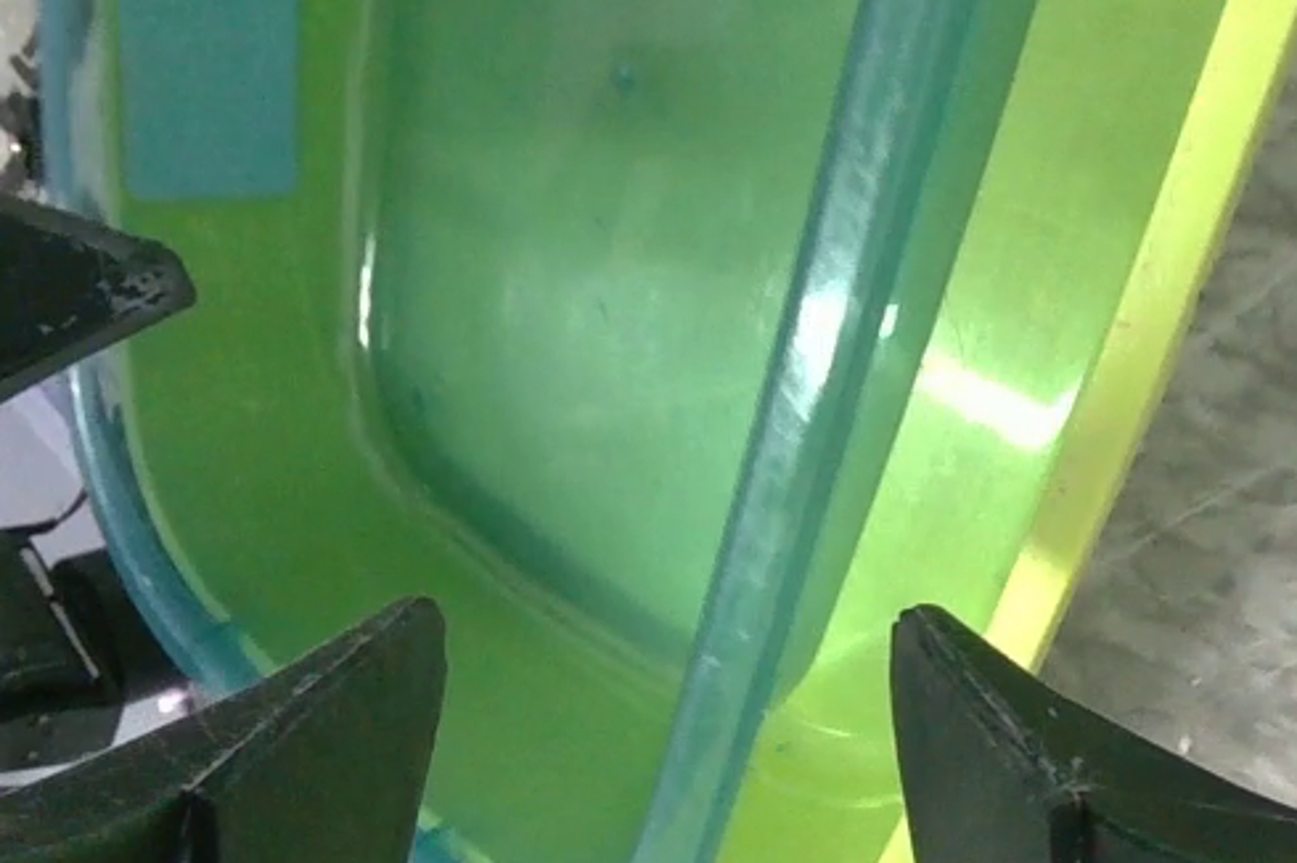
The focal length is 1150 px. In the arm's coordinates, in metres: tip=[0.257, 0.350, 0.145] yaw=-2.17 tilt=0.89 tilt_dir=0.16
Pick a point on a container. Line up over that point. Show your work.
Container: at (678, 170)
Spot straight below the gripper: (831, 554)
Offset right in the image ≈ -0.107 m
Offset up in the image ≈ 0.055 m
Image right, in the arm's axes = (cos(yaw), sin(yaw)) = (cos(-2.17), sin(-2.17)) = (-0.564, -0.826)
Image up, in the arm's axes = (-sin(yaw), cos(yaw)) = (0.826, -0.564)
Move = offset right · image right + offset up · image up = -0.107 · (-0.564, -0.826) + 0.055 · (0.826, -0.564) = (0.106, 0.057) m
New position = tip + move = (0.257, 0.350) + (0.106, 0.057) = (0.363, 0.407) m
Distance to move = √(0.106² + 0.057²) = 0.120 m
Lined up before the move (within 0.02 m)? 0.120 ≥ 0.02, so no
